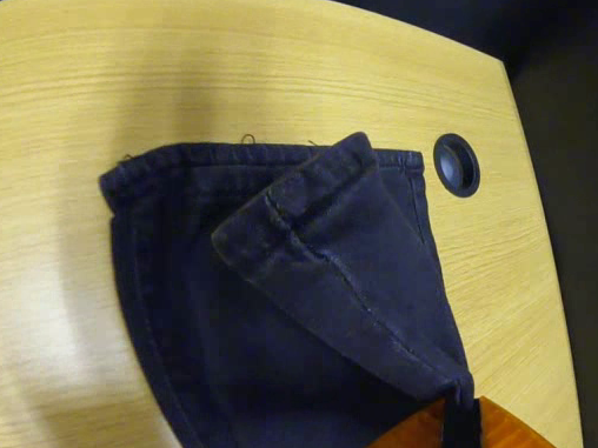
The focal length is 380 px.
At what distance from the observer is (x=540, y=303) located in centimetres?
29.2

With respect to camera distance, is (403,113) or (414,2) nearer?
(403,113)

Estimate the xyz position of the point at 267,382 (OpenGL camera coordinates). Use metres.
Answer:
(-0.020, -0.077, -0.157)

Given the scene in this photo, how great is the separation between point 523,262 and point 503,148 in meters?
0.126

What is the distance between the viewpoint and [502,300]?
0.860 ft

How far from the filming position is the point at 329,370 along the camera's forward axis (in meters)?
0.167

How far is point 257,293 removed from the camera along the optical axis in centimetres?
16.4

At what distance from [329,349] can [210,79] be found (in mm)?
162

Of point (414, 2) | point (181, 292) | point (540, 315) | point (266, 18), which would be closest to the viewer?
point (181, 292)

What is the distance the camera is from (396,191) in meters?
0.220

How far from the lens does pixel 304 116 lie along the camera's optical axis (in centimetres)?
20.6

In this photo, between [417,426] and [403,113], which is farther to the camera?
[403,113]

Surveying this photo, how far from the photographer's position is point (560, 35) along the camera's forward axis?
0.271 meters

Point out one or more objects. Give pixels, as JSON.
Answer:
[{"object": "light wooden table", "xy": [14, 173]}]

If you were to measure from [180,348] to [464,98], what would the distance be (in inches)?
11.74

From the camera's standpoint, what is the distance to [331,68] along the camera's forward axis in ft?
0.727

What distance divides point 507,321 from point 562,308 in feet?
0.374

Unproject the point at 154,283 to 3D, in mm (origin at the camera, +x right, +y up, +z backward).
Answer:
(-62, -25, -148)
